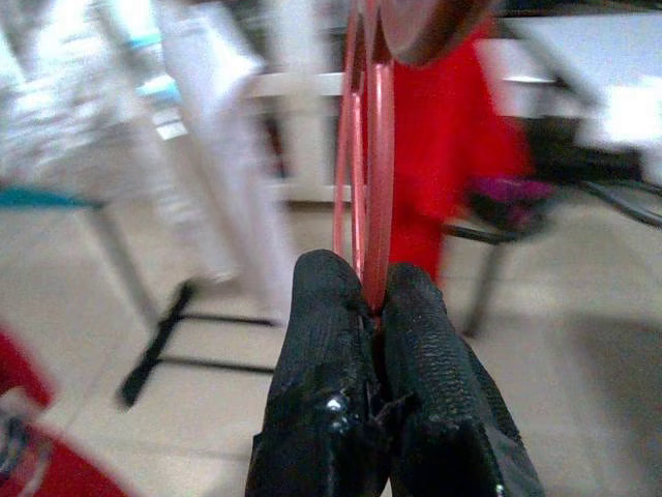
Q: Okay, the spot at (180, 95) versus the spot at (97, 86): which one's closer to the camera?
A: spot at (97, 86)
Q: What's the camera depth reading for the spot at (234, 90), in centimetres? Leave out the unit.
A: 48.2
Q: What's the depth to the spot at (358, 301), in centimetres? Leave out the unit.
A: 7.6
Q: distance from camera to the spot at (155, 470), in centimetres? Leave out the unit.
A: 82.4
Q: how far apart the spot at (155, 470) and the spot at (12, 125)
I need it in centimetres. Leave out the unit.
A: 66.9
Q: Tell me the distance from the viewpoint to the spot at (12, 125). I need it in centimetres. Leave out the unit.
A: 54.1
